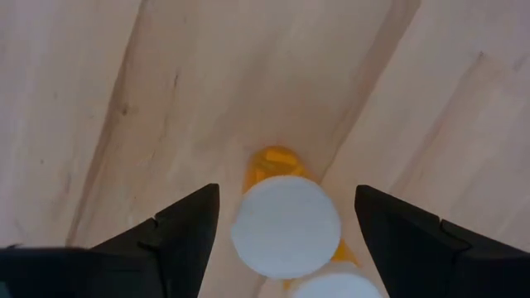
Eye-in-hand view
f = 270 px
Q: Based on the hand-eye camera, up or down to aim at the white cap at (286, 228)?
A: down
